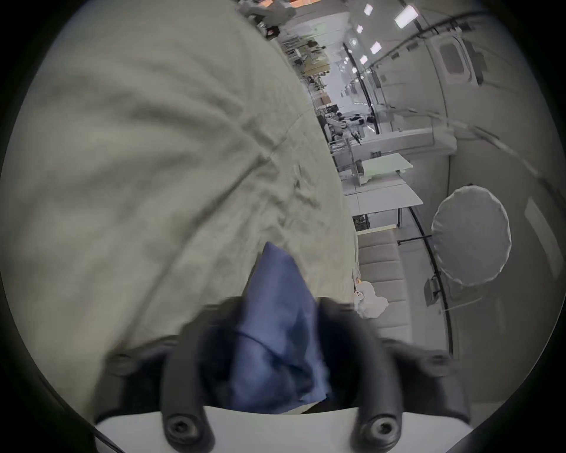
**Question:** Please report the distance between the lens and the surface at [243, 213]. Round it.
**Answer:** 13 cm.

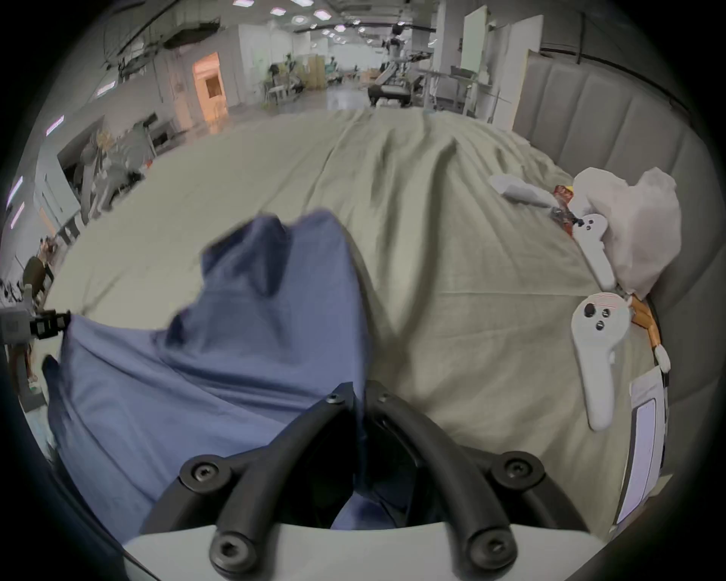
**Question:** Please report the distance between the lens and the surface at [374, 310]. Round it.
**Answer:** 15 cm.

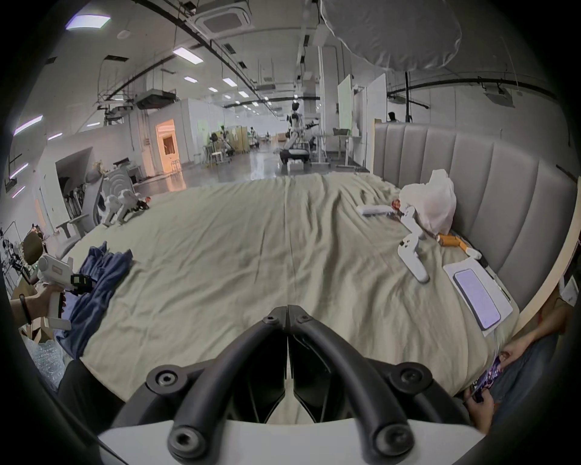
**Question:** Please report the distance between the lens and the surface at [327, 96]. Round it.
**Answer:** 428 cm.

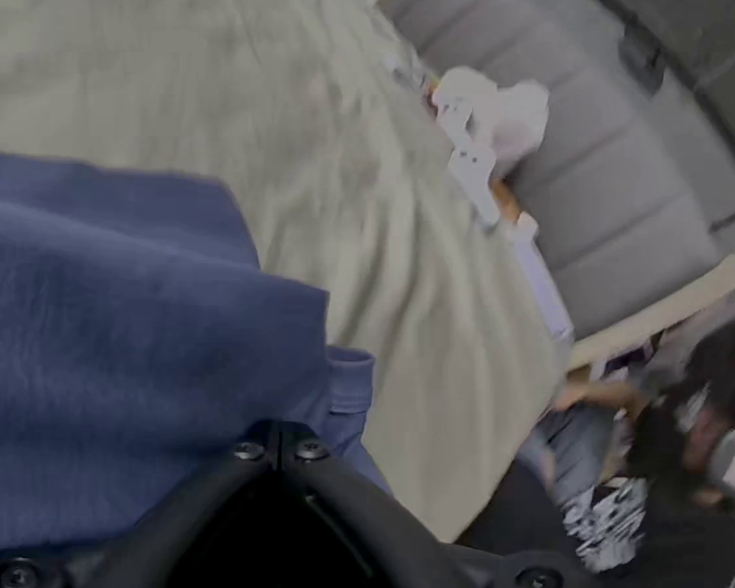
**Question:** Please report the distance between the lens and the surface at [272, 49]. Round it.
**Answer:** 27 cm.

